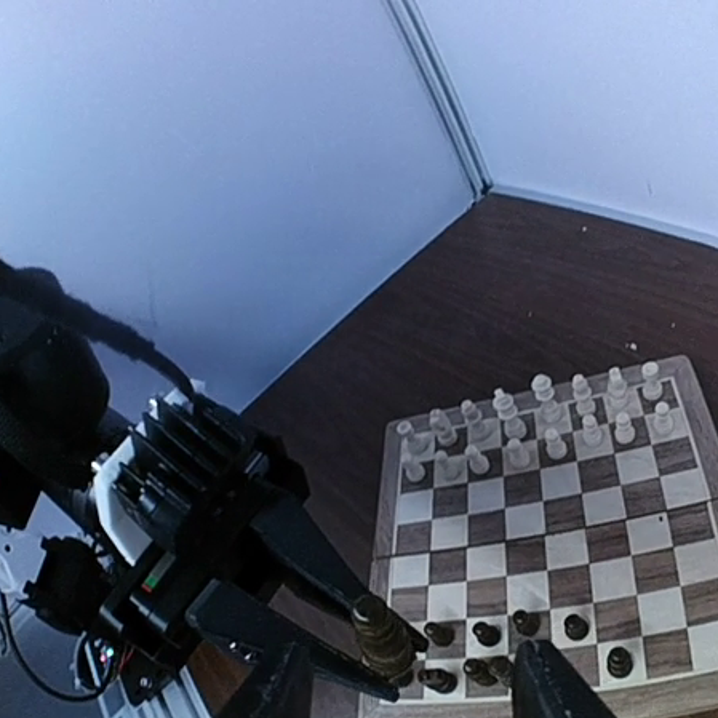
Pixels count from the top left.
The hand is nearer to either the board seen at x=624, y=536 or the dark pawn seen at x=438, y=680, and that one is the dark pawn.
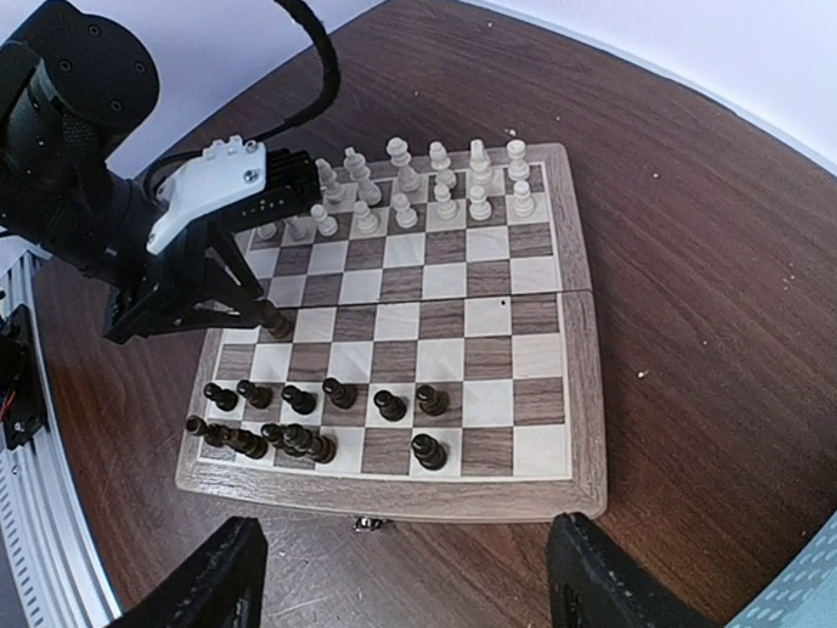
The hand is nearer to either the board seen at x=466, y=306 or the dark pawn seen at x=430, y=453, and that one is the dark pawn.
